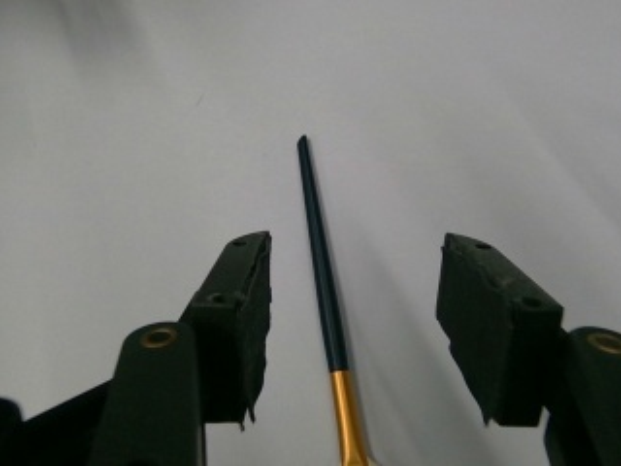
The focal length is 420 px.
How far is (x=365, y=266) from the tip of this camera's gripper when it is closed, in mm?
65

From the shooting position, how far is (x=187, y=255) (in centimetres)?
19.3

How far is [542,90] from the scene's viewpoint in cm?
19.6

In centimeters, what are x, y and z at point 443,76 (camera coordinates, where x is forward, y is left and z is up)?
(20.8, -6.6, 7.8)

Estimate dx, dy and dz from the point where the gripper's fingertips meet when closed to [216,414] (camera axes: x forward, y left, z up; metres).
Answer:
(-0.038, 0.026, -0.026)

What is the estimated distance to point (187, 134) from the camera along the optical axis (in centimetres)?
22.1

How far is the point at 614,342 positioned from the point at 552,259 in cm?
11.0

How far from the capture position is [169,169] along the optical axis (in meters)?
0.21

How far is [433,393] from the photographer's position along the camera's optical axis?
0.499 ft

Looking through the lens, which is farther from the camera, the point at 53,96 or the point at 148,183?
the point at 53,96

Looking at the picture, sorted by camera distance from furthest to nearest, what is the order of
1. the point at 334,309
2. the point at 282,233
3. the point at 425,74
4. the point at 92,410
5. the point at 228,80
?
1. the point at 228,80
2. the point at 425,74
3. the point at 282,233
4. the point at 334,309
5. the point at 92,410

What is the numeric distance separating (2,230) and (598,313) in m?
0.27

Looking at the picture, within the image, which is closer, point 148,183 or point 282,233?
point 282,233

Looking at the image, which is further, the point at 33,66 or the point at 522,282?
the point at 33,66

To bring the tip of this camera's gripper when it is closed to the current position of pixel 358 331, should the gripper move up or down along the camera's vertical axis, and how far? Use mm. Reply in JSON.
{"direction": "down", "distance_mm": 32}

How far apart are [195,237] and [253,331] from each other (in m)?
0.12

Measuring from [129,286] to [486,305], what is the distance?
0.532ft

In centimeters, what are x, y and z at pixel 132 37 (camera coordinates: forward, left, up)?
(26.0, 11.0, 12.0)

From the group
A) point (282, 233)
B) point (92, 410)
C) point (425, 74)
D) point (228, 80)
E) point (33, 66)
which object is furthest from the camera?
point (33, 66)

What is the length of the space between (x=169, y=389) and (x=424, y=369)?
0.394ft

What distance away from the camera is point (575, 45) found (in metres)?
0.20

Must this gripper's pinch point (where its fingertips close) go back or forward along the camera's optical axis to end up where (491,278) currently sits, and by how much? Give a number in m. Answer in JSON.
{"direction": "back", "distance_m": 0.034}

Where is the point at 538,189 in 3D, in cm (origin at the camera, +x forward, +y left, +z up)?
(17.6, -9.6, 1.8)

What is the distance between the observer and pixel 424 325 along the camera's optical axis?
162mm

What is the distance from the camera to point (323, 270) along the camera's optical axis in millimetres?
174

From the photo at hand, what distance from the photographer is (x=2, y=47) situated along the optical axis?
0.903 feet

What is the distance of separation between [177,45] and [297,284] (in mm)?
168
